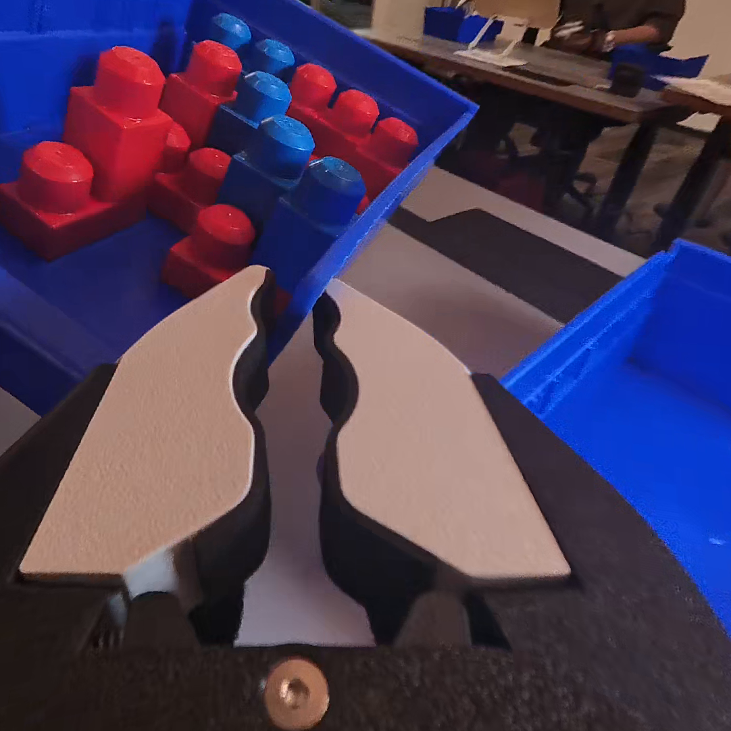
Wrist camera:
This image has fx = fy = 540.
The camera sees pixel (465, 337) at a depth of 457mm.
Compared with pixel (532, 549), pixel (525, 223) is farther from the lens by 583mm.
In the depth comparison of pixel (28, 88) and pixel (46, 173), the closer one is pixel (46, 173).
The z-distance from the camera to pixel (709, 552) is 339mm.
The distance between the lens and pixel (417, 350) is 102mm.
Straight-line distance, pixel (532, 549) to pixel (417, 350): 41mm.
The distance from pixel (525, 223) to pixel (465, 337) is 267mm.
